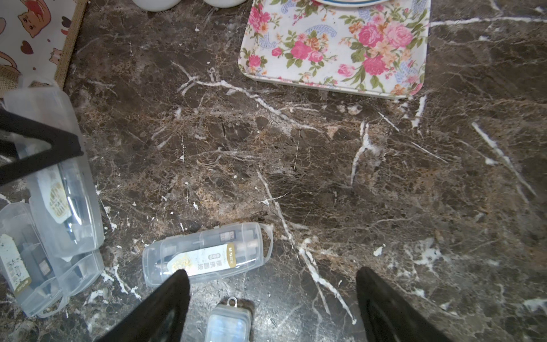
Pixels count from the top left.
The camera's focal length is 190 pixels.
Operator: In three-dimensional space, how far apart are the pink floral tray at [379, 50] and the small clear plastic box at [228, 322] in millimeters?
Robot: Approximately 327 mm
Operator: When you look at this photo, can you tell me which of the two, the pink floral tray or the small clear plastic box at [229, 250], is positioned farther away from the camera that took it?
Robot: The pink floral tray
